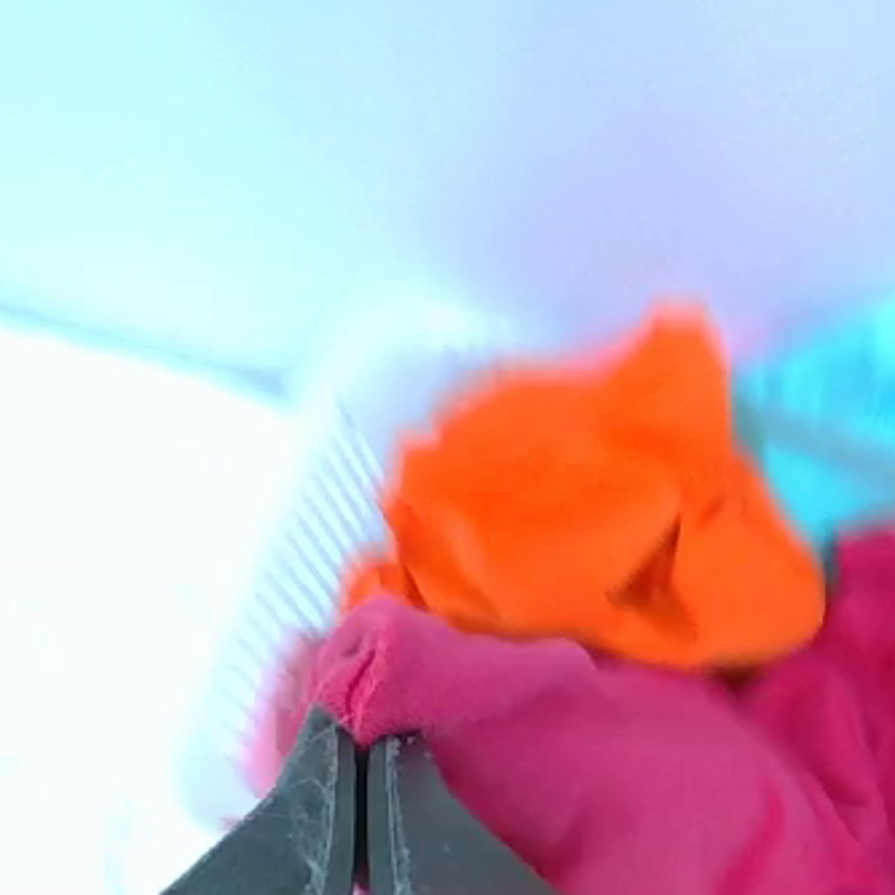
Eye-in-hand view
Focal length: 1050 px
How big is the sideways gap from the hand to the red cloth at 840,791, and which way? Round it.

16 centimeters to the right

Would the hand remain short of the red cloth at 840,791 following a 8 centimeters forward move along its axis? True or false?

true

